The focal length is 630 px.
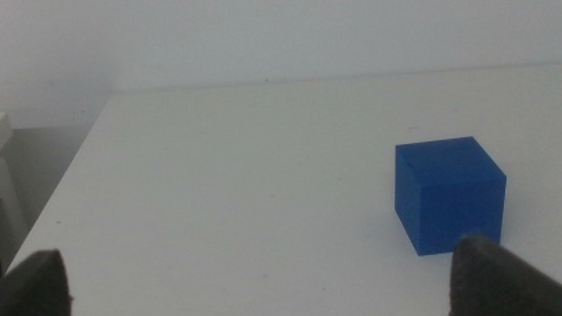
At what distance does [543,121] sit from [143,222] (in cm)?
33.4

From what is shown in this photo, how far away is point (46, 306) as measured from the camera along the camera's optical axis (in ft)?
0.345

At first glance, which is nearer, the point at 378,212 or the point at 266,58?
the point at 378,212

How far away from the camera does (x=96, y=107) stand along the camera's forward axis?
66.5 centimetres

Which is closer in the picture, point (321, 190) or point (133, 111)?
point (321, 190)

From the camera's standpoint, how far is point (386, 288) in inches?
14.64

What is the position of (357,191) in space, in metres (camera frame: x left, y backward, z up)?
(-0.056, -0.461, -0.024)

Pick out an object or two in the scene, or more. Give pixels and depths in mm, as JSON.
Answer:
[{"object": "blue cube", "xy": [449, 194], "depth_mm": 371}]

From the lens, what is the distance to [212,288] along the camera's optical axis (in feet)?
1.256

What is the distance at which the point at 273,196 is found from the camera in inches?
18.35

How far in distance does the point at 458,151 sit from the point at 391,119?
0.531ft

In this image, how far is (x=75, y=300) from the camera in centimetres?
38.2

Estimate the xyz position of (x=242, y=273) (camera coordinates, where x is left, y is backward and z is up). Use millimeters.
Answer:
(24, -393, -72)

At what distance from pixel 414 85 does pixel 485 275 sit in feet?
1.725

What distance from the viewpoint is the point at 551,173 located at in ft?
1.520

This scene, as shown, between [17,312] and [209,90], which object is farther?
[209,90]

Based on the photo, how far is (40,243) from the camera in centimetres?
43.7

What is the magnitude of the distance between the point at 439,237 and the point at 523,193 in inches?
3.74
